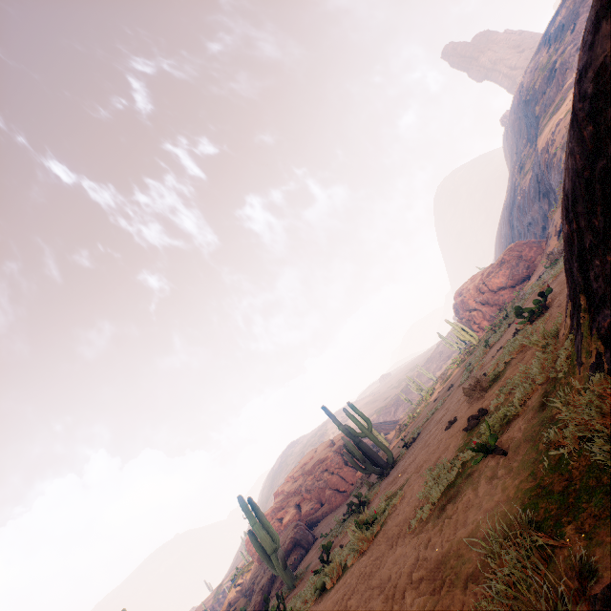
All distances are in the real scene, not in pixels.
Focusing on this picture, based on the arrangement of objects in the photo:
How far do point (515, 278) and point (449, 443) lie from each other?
28.3m

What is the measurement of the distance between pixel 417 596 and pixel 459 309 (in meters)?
35.5

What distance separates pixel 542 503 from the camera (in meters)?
2.20

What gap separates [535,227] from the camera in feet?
152

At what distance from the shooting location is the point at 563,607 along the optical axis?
4.45ft

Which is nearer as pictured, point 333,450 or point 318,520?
point 318,520

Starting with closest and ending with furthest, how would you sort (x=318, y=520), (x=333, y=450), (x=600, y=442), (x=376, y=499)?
1. (x=600, y=442)
2. (x=376, y=499)
3. (x=318, y=520)
4. (x=333, y=450)

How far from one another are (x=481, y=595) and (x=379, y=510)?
20.1ft

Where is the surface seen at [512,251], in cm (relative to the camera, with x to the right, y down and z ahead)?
(1979, -516, 2925)

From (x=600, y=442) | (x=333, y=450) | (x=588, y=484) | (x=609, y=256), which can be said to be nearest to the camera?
(x=588, y=484)

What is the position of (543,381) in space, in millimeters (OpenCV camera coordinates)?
(2956, 942, 3791)

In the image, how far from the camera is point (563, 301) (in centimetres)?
716

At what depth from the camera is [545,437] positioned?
2846mm

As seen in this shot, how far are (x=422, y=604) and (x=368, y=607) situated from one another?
152 centimetres

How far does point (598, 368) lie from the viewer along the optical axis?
2.58 meters

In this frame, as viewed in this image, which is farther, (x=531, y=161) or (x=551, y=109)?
(x=531, y=161)

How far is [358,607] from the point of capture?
400cm

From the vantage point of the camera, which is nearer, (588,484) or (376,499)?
(588,484)

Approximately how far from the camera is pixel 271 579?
605 inches

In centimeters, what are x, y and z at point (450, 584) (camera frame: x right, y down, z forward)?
(118, 227, 248)

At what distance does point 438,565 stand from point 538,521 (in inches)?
54.1

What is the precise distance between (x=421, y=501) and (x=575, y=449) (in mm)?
3548

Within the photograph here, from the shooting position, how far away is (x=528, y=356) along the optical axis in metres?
6.14
